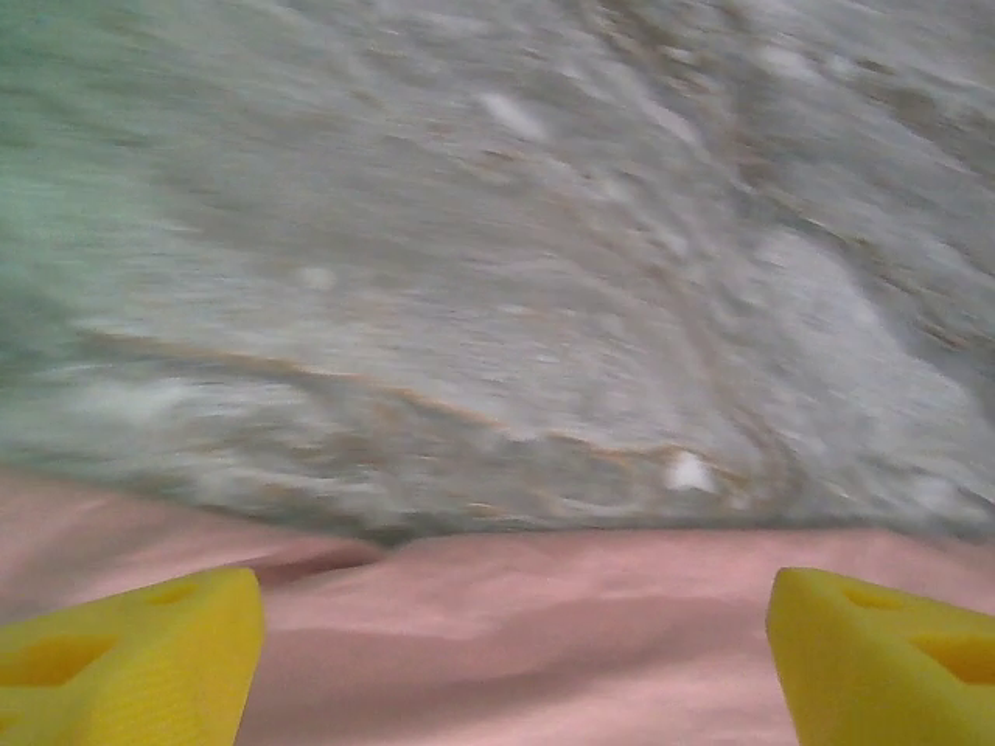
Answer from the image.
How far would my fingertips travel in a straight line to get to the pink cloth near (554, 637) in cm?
Roughly 16.4 cm
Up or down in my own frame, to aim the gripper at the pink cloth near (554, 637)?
Down
